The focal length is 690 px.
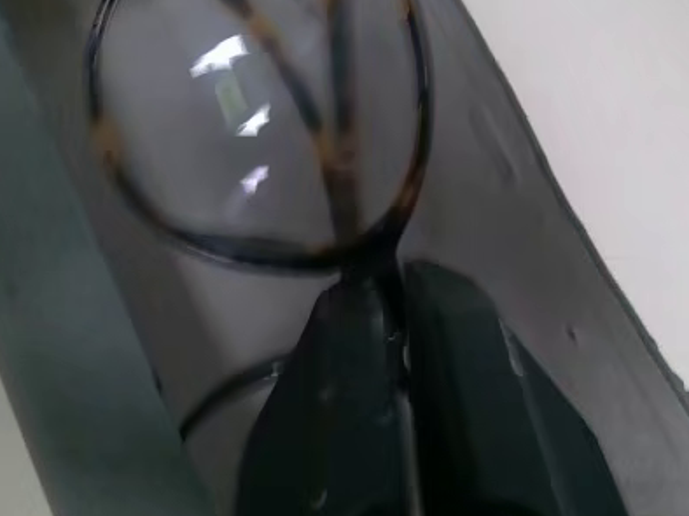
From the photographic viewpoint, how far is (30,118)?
0.354ft

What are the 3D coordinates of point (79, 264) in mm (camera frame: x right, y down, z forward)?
(-39, 1, 99)

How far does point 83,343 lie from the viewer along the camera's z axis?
9.7 cm

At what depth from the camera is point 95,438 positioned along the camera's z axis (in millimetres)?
93

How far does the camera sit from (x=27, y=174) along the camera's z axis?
0.103 m

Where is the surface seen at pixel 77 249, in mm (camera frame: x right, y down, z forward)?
(-39, -1, 100)

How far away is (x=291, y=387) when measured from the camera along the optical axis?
0.070 metres

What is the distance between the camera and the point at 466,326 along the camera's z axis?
75mm

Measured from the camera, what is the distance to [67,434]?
94 mm

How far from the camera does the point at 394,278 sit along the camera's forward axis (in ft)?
0.295

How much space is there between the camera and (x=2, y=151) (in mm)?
106

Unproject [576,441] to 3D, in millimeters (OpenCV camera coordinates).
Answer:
(22, 17, 66)
